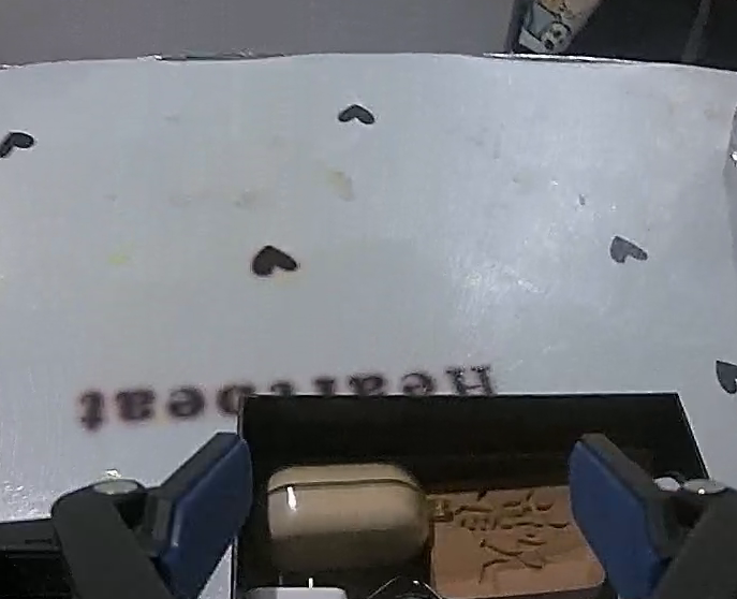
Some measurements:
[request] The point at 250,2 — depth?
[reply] about 1187 mm
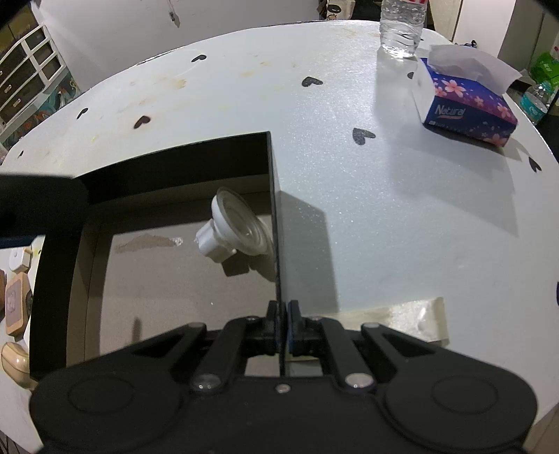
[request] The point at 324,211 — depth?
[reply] about 208 mm
